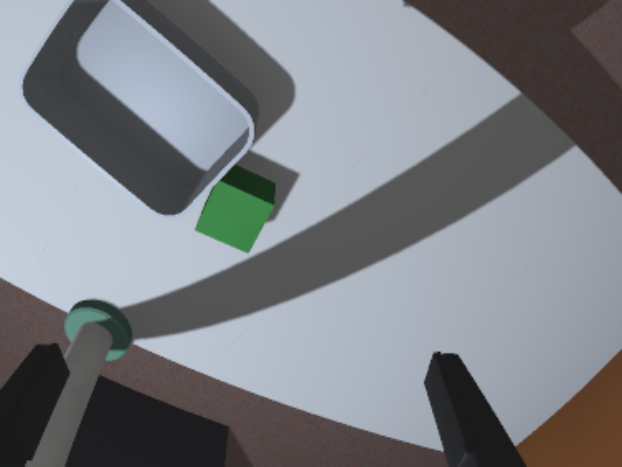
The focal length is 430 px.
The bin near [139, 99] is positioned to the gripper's left.
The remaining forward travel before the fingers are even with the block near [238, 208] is twenty-seven centimetres.
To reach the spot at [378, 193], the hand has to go right.
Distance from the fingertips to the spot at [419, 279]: forty-two centimetres.
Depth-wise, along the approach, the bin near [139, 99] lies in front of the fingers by thirty-three centimetres.
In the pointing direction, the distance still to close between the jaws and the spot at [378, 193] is thirty-three centimetres.
